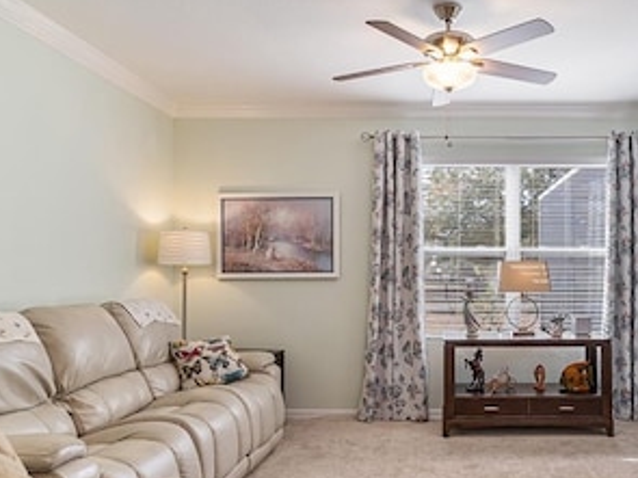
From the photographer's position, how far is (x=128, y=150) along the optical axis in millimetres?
4626

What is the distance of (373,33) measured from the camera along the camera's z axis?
3.42 meters

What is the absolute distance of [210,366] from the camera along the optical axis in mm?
4079

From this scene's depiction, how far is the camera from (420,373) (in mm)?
4610

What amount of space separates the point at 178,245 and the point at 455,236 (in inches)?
85.1

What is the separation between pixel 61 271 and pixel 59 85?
1.08 m

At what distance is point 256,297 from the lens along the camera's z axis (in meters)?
5.07

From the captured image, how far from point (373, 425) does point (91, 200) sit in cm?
250

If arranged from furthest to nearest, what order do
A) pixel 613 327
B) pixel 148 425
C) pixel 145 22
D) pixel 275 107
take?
pixel 275 107 > pixel 613 327 > pixel 145 22 > pixel 148 425

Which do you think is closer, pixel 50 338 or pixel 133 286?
pixel 50 338

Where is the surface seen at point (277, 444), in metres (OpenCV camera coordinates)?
(-0.24, 1.41, 4.06)

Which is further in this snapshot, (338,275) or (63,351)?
(338,275)

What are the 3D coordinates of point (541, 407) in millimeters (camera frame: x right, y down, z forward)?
(1648, 1248, 3997)

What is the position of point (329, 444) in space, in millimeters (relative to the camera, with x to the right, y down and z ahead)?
(106, 1434, 4061)

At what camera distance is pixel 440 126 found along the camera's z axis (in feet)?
16.0

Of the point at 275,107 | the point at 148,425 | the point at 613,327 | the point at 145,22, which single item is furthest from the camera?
the point at 275,107

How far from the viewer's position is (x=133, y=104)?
4688 millimetres

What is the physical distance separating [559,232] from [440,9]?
2.50m

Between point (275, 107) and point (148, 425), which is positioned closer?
point (148, 425)

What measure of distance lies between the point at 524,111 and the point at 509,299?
62.1 inches

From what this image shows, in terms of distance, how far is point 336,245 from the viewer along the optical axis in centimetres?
493

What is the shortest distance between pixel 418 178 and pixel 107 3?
7.90ft

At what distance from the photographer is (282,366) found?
4661 mm
